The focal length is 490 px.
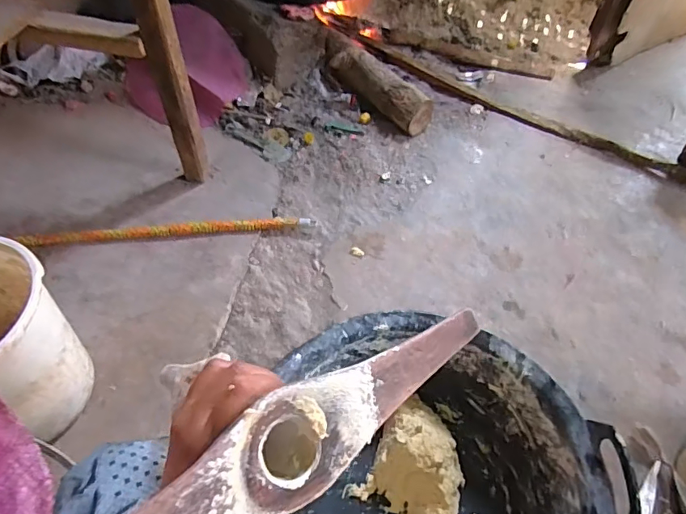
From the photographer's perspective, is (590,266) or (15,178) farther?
(15,178)

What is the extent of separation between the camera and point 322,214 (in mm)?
1069

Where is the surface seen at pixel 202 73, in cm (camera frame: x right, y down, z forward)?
(-38.2, -49.8, 132.3)

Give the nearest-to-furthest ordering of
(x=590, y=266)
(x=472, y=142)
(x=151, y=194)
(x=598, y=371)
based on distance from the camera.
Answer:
(x=598, y=371)
(x=590, y=266)
(x=151, y=194)
(x=472, y=142)

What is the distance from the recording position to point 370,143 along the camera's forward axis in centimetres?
123.2

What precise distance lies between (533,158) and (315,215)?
1.804 feet

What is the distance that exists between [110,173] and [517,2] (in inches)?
53.06

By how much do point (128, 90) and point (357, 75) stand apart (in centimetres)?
63.6

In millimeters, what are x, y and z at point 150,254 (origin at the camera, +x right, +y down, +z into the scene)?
(-386, -6, 977)

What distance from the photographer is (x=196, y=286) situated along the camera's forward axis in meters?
0.928

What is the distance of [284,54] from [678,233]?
1.013 m

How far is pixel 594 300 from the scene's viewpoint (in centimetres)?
92.1

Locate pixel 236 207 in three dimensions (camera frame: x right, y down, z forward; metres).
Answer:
(-0.232, -0.108, 1.060)

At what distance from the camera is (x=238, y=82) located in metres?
1.328

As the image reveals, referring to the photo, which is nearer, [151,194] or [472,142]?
[151,194]

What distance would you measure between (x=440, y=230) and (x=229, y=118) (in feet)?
2.072

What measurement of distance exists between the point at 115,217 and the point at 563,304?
92.1cm

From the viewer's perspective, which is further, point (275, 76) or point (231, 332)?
point (275, 76)

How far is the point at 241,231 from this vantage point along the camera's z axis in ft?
3.288

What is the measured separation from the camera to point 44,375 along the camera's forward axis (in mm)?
654

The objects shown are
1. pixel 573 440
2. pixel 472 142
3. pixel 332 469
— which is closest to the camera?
pixel 332 469

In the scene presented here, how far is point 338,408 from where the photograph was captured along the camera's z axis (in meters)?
0.296

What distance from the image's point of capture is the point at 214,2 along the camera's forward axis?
1313 mm
